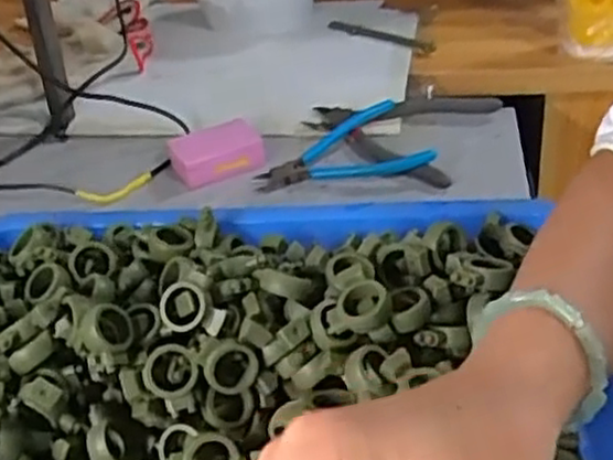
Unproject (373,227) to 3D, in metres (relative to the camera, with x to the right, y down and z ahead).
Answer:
(0.041, -0.001, 0.478)

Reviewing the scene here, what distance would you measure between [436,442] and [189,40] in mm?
799

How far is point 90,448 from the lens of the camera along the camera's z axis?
1.302 ft

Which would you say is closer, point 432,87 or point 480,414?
point 480,414

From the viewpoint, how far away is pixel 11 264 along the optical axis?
1.549 feet

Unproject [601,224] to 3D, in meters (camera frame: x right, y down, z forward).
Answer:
(0.130, -0.002, 0.343)

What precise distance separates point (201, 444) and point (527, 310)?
0.178 metres

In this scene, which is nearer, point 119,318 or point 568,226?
point 568,226

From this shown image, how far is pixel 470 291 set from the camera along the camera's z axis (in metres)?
0.405

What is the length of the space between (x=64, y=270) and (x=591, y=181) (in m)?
0.290

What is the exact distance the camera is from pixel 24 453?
1.273 ft

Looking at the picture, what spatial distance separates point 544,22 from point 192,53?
15.80 inches

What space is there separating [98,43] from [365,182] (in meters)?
0.440

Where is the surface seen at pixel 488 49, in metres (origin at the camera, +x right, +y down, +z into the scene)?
(0.197, -0.196, 0.840)

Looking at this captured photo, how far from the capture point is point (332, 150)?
0.710 m

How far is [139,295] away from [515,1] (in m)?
0.664

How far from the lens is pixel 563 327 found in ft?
0.919

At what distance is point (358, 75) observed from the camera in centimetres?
81.0

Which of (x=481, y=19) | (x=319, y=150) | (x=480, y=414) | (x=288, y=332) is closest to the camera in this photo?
(x=480, y=414)

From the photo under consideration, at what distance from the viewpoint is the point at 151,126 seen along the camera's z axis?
775mm

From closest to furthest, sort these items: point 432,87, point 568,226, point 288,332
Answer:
point 568,226
point 288,332
point 432,87

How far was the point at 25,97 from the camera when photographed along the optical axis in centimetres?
83.1

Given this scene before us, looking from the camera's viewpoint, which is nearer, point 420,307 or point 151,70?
point 420,307
